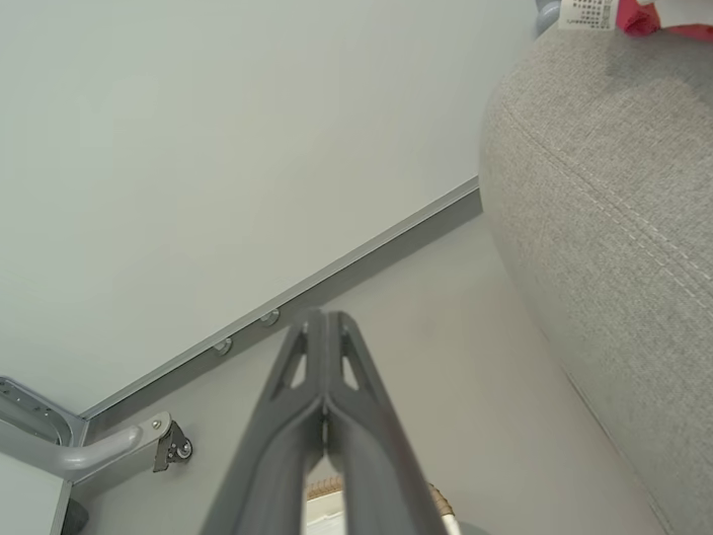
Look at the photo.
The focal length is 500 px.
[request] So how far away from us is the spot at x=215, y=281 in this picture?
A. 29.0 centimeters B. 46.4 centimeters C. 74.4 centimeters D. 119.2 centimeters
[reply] C
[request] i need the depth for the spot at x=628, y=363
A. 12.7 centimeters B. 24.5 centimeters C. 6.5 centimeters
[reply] B
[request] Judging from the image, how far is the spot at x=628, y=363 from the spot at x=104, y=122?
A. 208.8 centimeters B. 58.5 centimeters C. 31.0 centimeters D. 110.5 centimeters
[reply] B
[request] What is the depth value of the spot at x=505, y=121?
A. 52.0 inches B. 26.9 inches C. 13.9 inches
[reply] C
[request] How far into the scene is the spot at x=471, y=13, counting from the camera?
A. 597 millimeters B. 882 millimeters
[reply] A
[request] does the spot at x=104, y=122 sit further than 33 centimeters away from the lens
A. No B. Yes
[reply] B
